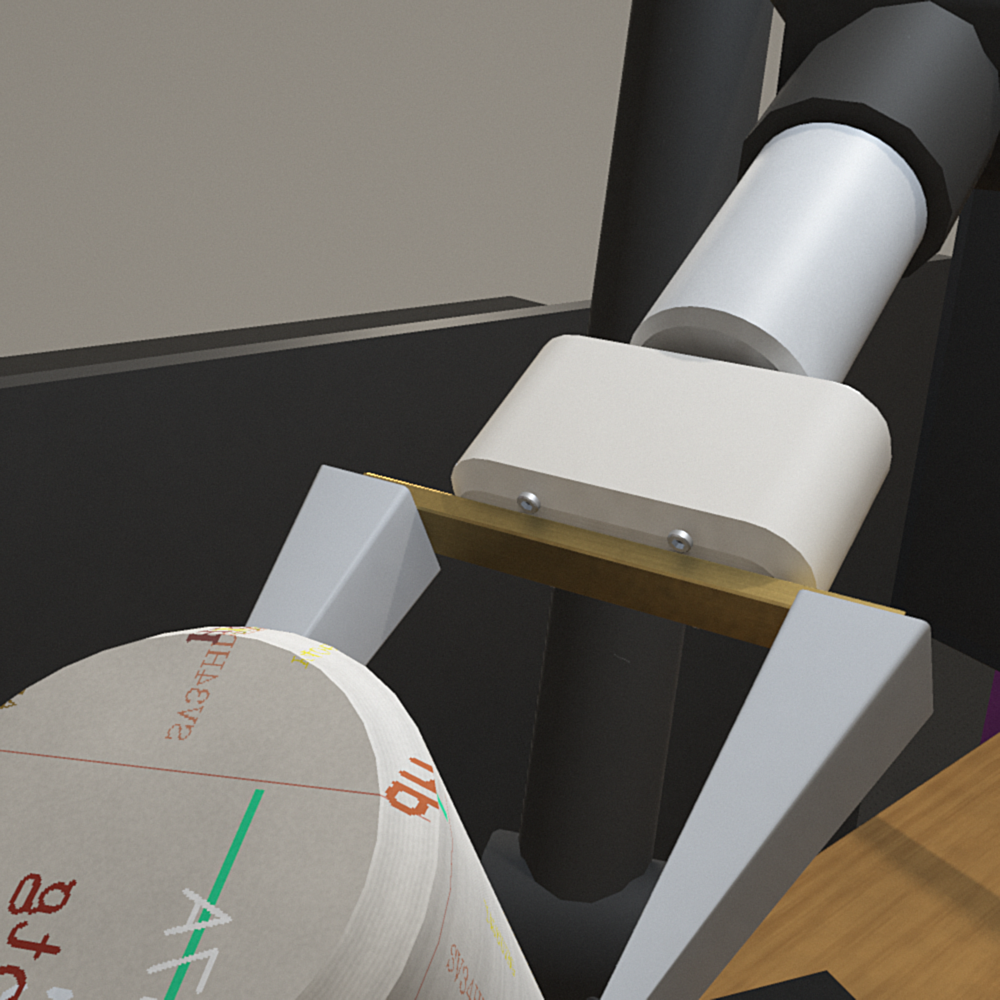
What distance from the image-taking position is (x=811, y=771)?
22.9 cm

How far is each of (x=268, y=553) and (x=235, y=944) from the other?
68.8cm

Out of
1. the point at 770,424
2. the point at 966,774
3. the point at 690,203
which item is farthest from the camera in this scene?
the point at 966,774

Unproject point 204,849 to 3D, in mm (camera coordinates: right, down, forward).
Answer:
(-37, 44, 176)

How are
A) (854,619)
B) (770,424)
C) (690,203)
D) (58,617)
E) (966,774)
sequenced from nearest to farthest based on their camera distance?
(854,619)
(770,424)
(690,203)
(58,617)
(966,774)

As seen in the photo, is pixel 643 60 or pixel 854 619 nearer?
pixel 854 619

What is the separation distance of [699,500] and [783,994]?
58.6 cm

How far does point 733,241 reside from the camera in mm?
314

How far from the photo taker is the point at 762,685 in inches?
9.53

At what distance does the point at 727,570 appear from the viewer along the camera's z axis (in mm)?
268

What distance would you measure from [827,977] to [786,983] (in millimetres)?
26

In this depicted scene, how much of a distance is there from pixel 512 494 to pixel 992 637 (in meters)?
0.70

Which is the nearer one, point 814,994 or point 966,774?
point 814,994

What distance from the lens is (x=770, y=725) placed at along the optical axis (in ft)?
0.78

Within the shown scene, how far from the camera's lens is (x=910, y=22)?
0.35m

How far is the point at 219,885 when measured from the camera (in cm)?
17.2

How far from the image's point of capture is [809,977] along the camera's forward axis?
31.21 inches

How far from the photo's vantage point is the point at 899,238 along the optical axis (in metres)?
0.33

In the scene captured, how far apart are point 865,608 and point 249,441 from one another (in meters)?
0.60

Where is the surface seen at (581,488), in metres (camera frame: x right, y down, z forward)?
(0.016, -0.002, 0.282)

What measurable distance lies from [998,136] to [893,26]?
42 mm

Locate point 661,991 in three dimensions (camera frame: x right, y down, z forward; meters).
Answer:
(0.025, 0.075, 0.215)
